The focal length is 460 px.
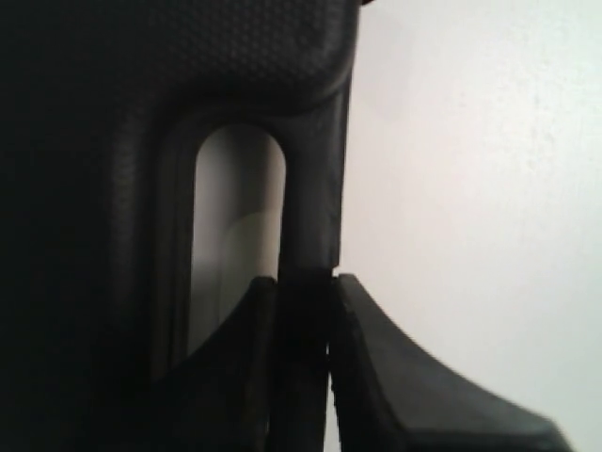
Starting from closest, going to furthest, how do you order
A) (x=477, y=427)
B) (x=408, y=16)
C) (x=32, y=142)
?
(x=477, y=427)
(x=32, y=142)
(x=408, y=16)

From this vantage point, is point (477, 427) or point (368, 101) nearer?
point (477, 427)

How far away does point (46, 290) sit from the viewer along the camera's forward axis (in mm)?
89

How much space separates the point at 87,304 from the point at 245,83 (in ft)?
0.17

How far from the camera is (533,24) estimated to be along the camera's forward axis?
0.451ft

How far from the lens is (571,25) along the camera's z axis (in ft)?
0.45

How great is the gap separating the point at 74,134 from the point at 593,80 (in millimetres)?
143

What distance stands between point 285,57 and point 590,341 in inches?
5.42

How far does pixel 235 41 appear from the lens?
88mm

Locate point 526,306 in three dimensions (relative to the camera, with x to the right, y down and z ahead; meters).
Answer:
(0.073, 0.033, 0.150)

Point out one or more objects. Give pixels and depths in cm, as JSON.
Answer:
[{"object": "handle bar", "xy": [315, 188], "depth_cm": 10.6}]

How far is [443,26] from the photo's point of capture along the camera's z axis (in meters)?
0.14

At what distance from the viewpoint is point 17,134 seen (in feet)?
0.28

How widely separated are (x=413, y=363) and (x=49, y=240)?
7.0 cm

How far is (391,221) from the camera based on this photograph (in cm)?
14.4

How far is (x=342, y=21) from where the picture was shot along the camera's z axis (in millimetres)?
90

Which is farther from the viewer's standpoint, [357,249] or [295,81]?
[357,249]

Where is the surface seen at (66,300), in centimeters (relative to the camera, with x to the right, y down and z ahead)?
(-4.5, 1.8, 9.0)
